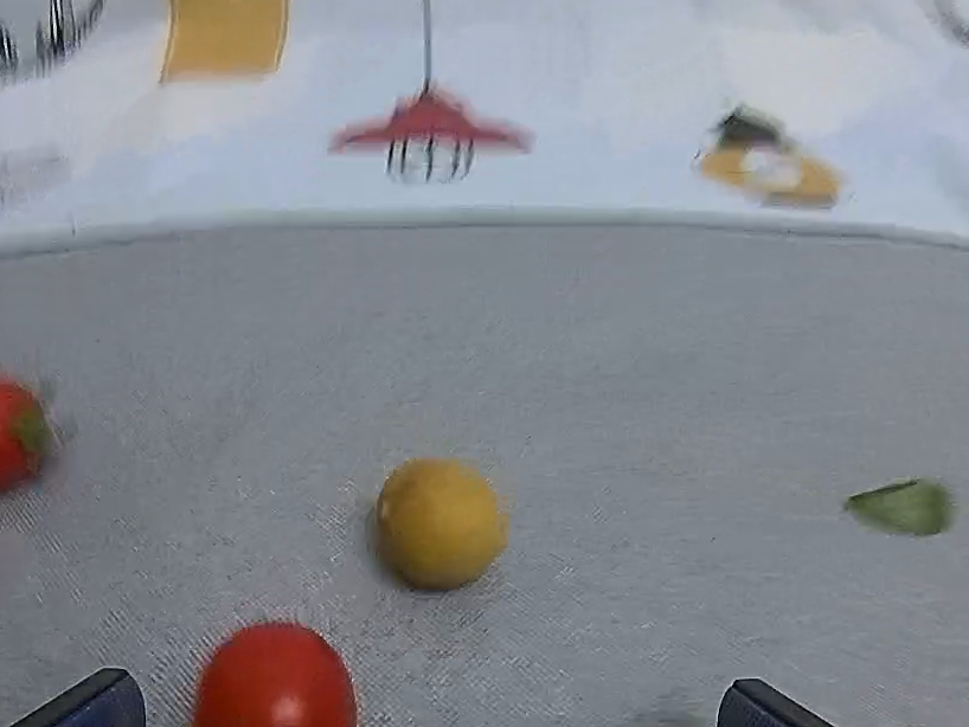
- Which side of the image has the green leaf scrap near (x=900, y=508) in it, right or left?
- right
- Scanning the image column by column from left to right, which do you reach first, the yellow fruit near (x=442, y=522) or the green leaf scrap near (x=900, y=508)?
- the yellow fruit
